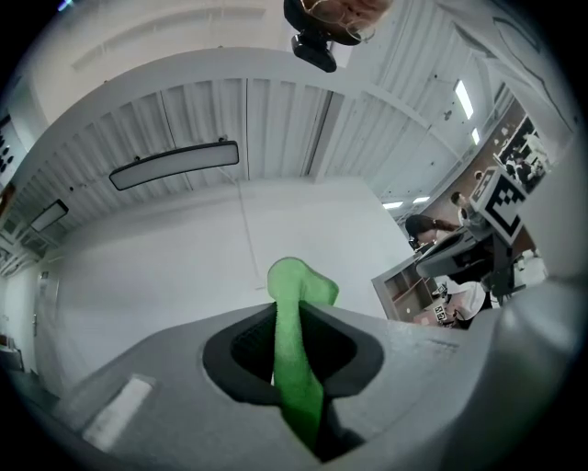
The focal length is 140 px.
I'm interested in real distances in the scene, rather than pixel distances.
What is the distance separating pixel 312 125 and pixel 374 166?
1.488 m

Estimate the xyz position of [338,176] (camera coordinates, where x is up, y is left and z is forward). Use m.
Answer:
(0.927, -0.748, 2.066)

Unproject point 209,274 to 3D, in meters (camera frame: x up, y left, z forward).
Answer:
(-0.331, 0.675, 1.014)

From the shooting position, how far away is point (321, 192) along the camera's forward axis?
175.7 cm

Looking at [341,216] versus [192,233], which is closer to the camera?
[192,233]

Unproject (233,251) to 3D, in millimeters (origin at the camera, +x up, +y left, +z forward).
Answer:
(-153, 505, 1154)

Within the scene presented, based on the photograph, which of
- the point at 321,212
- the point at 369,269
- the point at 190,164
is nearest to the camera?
the point at 190,164

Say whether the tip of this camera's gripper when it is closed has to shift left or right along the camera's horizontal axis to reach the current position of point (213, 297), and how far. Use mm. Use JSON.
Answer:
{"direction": "left", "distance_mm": 609}

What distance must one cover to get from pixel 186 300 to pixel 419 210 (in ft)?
23.483

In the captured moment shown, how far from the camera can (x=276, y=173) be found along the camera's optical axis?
172.9 cm

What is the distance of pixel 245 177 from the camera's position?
161.4cm

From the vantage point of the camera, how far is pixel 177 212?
124.3 cm

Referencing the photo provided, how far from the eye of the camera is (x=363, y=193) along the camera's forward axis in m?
1.953

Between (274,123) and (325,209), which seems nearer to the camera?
(274,123)

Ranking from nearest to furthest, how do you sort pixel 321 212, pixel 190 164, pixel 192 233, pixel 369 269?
pixel 190 164
pixel 192 233
pixel 369 269
pixel 321 212

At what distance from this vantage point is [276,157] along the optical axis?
5.037 ft

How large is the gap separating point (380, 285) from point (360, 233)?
0.636 metres

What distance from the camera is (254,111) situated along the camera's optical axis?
1.017 m

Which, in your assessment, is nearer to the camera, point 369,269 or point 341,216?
point 369,269

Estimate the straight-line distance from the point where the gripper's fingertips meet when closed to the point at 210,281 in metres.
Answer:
1.143

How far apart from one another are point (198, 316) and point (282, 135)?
6.086 feet

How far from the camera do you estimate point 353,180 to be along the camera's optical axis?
2.089 m

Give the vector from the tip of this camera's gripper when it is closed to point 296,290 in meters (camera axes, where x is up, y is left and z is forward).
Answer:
(0.007, 0.004, 0.001)

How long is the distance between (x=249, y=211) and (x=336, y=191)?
1.201 m

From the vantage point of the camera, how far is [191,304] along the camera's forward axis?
2.840 feet

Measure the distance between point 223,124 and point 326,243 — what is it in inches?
59.90

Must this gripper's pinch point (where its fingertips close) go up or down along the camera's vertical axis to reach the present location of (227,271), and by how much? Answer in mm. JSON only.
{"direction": "down", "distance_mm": 256}
